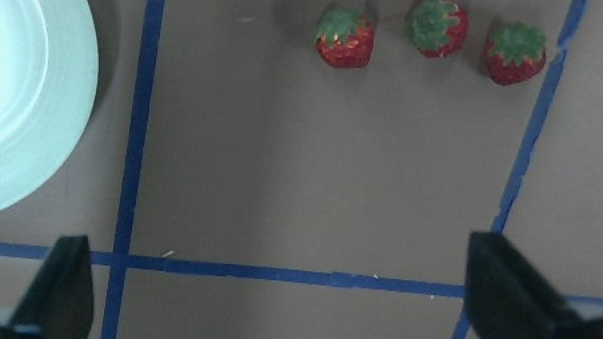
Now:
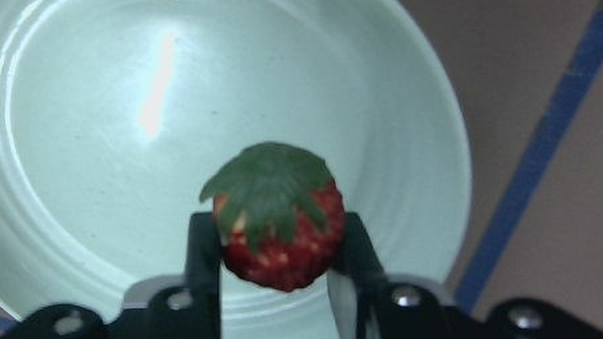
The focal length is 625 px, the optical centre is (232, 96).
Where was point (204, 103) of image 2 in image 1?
out of view
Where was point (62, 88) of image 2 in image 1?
out of view
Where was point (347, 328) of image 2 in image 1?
on the gripper
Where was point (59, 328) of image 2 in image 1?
on the gripper
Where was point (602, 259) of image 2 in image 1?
[219, 87]
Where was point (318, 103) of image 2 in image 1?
out of view
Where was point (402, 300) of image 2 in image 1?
on the gripper
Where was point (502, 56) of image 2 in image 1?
out of view
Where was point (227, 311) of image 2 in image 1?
out of view
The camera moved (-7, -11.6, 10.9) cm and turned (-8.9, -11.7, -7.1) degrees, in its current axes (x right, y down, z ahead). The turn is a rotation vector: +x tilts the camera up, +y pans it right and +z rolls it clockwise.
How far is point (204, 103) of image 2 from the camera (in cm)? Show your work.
Same point in image 1: out of view, so can't triangulate
Estimated depth ≈ 22.0 cm
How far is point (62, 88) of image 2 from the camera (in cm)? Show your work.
Same point in image 1: out of view, so can't triangulate
Estimated depth ≈ 22.5 cm
